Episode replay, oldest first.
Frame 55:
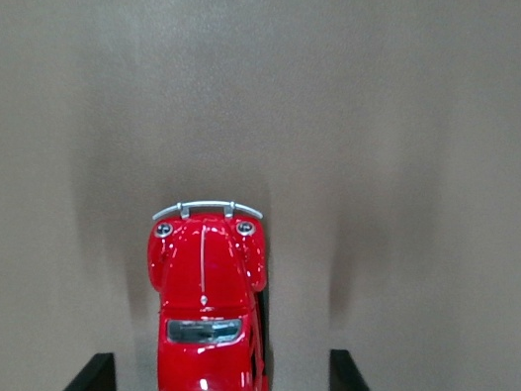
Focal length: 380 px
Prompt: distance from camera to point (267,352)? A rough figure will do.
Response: 16 cm.

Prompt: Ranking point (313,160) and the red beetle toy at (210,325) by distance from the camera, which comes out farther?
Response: Point (313,160).

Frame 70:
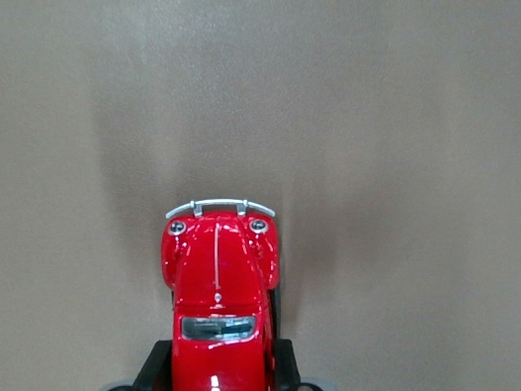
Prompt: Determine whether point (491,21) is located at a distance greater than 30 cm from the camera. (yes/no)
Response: No.

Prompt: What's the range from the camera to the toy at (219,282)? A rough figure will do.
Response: 13 cm.

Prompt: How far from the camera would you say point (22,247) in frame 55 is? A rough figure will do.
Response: 16 cm.

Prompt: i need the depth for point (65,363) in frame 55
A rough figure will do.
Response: 16 cm.

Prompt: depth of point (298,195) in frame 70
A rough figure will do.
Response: 16 cm.

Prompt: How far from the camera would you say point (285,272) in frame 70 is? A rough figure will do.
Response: 16 cm.

